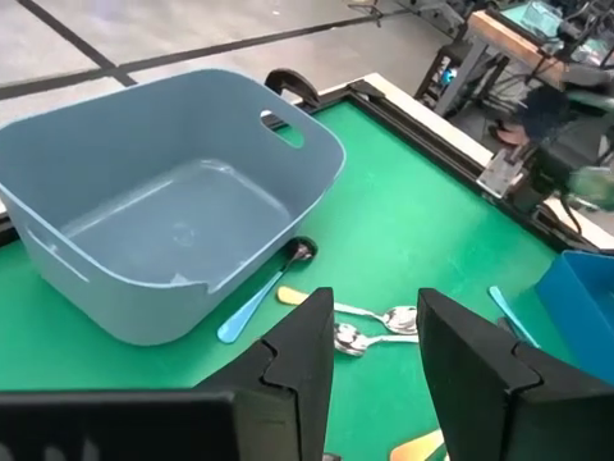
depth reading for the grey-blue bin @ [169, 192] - 18 inches
